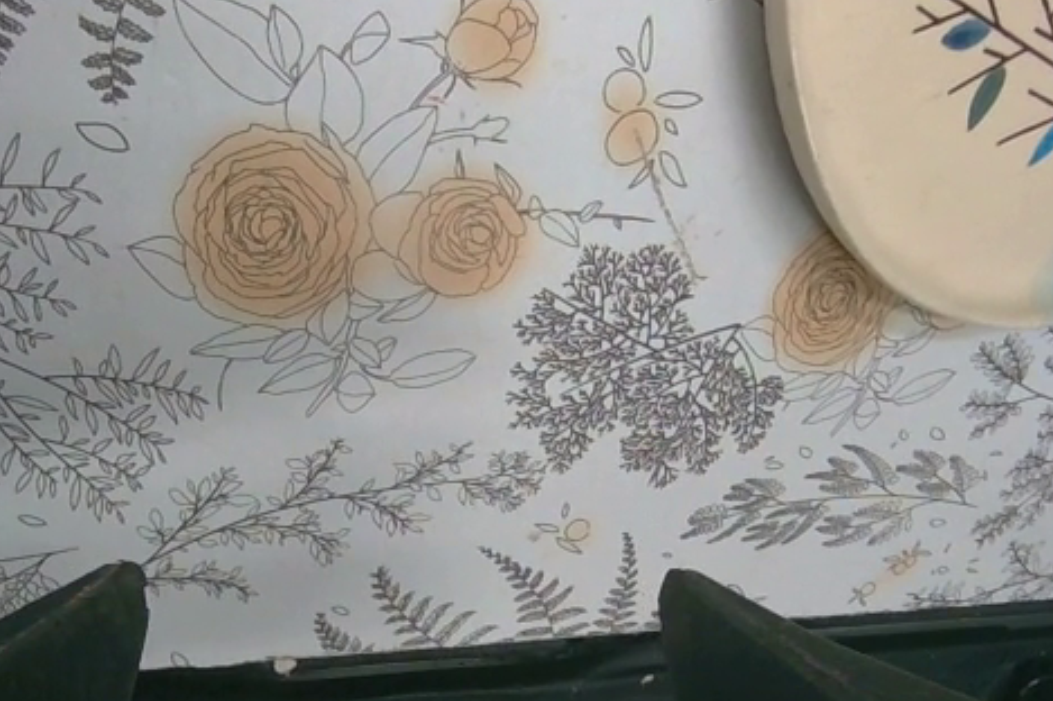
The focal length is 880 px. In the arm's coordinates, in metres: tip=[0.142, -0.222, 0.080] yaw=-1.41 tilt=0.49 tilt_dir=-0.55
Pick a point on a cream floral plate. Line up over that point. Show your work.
Cream floral plate: at (962, 75)
Where the gripper would land: (311, 429)
Gap right in the image: about 0.150 m
Gap up in the image: about 0.073 m
Image right, in the arm's axes = (cos(yaw), sin(yaw)) = (cos(-1.41), sin(-1.41)) = (0.160, -0.987)
Image up, in the arm's axes = (-sin(yaw), cos(yaw)) = (0.987, 0.160)
Move = gap right * image right + gap up * image up = 0.150 * (0.160, -0.987) + 0.073 * (0.987, 0.160) = (0.096, -0.136) m
Goal = tip + move = (0.142, -0.222) + (0.096, -0.136) = (0.238, -0.358) m
Distance to move = sqrt(0.096^2 + (-0.136)^2) = 0.166 m
Already lined up (within 0.02 m)? 0.166 >= 0.02, so no
